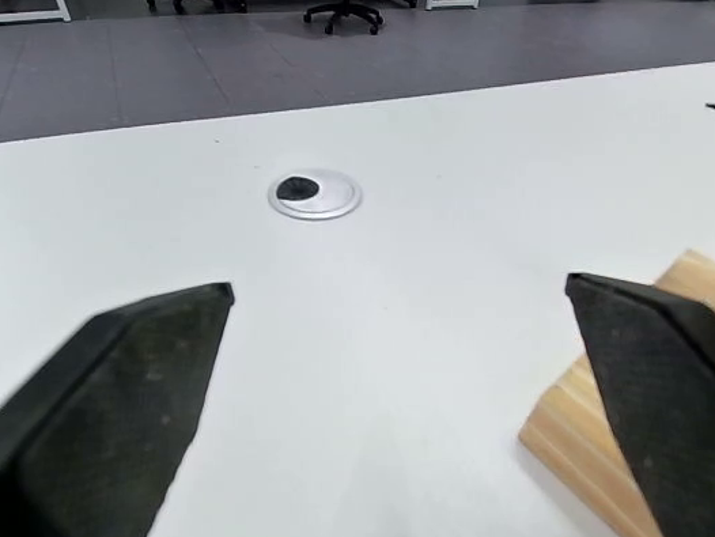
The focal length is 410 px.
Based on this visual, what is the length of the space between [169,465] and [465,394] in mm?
126

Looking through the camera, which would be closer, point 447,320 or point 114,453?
point 114,453

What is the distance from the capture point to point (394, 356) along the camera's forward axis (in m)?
0.18

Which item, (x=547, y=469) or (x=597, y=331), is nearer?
(x=597, y=331)

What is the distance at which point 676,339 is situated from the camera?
0.06 metres

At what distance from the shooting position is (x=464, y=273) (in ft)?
0.74

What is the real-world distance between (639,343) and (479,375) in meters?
0.11

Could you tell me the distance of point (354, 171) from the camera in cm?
29.9

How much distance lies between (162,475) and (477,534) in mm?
107

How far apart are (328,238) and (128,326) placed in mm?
180

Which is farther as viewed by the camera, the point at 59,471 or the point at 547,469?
the point at 547,469

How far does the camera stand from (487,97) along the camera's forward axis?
42.3cm

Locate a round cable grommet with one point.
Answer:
(314, 192)

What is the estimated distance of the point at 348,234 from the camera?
0.807 feet

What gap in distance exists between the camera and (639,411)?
6.9 cm

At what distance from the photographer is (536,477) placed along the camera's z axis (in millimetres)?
145

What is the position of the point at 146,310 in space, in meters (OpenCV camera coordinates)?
(-0.036, 0.007, 0.072)

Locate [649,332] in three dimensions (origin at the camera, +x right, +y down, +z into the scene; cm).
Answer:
(4.9, 1.1, 6.6)
